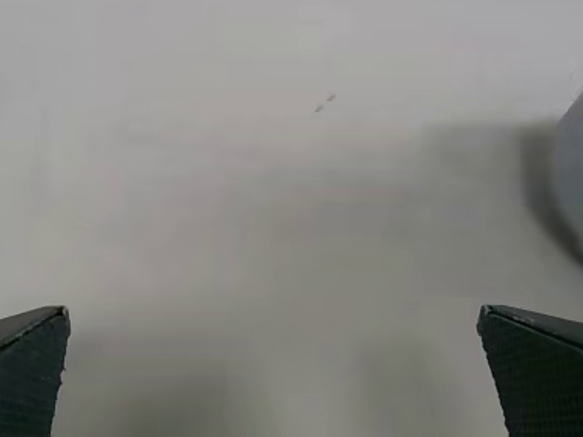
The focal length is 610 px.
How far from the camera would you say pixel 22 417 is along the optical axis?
7.4 centimetres

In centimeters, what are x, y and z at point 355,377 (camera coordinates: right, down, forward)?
(1.4, 3.5, 13.2)

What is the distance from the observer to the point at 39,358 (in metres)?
0.082

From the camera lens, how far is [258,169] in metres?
0.180

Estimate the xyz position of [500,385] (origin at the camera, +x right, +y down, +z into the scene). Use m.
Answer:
(0.033, 0.027, 0.098)

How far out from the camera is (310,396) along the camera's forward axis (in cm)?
12.7

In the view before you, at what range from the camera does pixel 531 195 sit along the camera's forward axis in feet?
0.653

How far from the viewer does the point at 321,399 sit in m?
0.127

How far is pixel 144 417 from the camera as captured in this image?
0.373ft

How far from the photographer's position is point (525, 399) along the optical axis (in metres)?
0.090

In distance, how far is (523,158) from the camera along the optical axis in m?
0.212
